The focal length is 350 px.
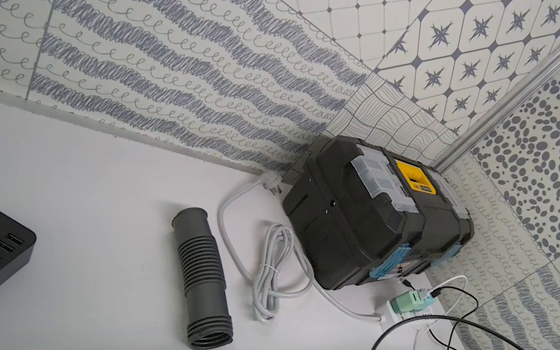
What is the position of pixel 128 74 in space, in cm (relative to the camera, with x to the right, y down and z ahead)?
(-18.4, -11.6, 50.6)

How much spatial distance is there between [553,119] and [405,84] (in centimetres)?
35.6

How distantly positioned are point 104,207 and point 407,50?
0.496 metres

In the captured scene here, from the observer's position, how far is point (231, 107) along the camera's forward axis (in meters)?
0.576

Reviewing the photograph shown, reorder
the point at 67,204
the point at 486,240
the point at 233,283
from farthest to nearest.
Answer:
the point at 486,240 > the point at 233,283 > the point at 67,204

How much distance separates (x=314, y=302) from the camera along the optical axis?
19.99 inches

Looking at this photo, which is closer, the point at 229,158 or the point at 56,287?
the point at 56,287

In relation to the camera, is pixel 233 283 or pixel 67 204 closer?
pixel 67 204

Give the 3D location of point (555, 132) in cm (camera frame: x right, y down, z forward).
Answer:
(58.9, -8.9, 66.3)

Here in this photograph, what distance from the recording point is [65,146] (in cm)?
46.4

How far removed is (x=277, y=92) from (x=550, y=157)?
587 mm

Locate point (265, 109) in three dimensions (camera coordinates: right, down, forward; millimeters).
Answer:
(-16, -97, 593)

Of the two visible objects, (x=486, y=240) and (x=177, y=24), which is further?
(x=486, y=240)

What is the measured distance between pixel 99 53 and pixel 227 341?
13.86 inches

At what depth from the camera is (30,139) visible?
44.5 centimetres

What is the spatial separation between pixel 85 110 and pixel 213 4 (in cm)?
21.6

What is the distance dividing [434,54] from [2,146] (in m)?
0.608

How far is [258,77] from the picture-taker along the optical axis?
55.0 cm

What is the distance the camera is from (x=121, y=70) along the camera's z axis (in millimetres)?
501

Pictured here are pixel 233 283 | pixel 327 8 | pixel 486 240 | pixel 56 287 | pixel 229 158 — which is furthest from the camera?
pixel 486 240

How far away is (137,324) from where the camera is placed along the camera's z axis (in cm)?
36.0

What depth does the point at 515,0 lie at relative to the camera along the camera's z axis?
1.872 feet

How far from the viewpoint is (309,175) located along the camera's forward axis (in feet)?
1.869
